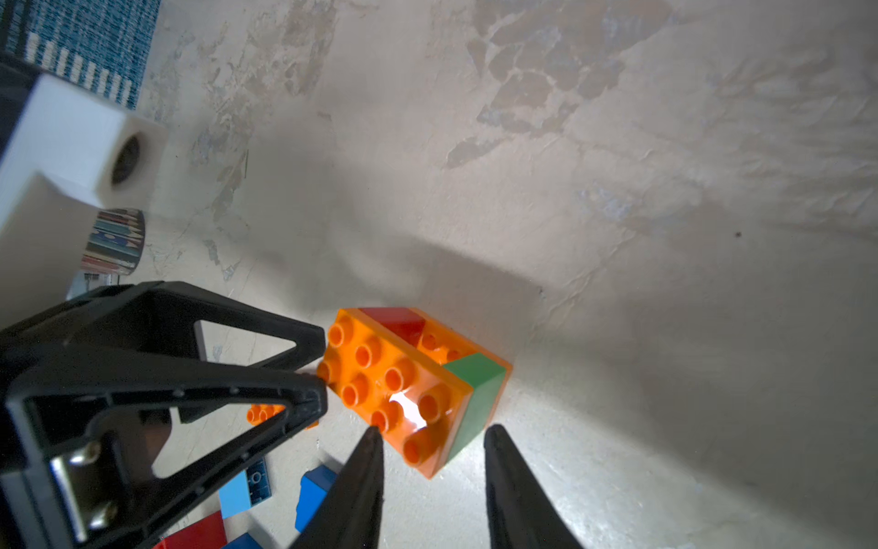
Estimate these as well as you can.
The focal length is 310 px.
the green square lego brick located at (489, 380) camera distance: 130 millimetres
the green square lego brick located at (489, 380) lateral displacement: 22 millimetres to the right
